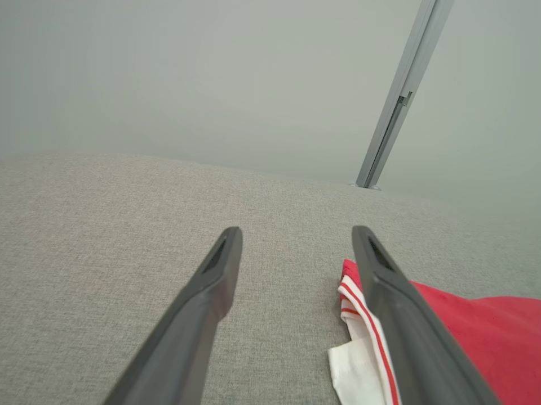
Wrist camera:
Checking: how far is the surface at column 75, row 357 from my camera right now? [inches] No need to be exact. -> Somewhere near 7 in.
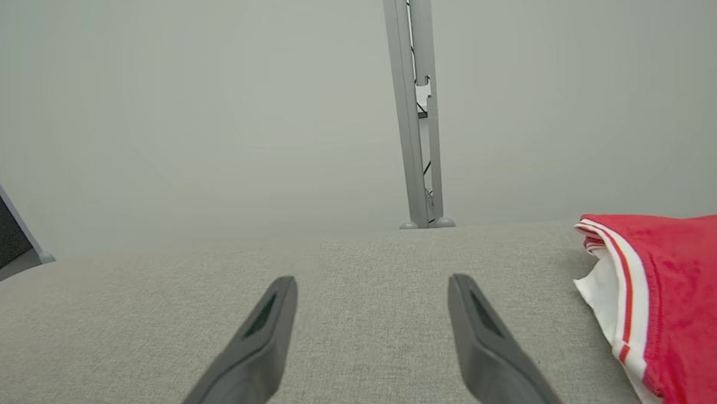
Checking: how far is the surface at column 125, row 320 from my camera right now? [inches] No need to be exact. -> Somewhere near 14 in.
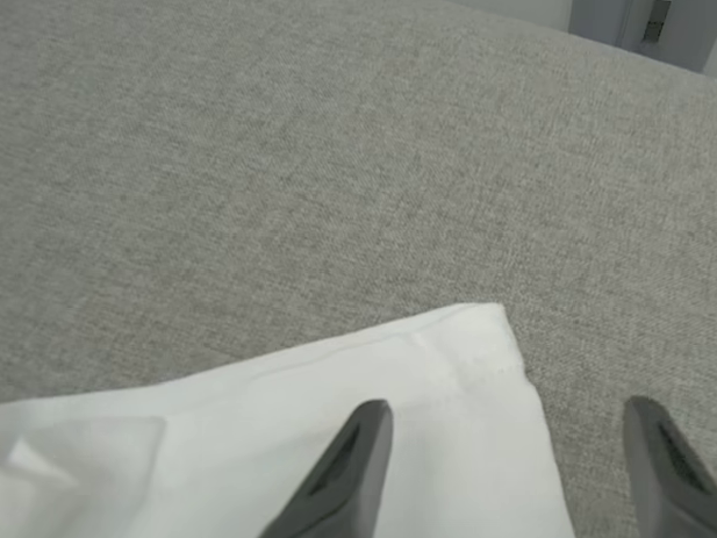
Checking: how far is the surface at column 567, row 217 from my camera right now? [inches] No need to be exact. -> Somewhere near 7 in.
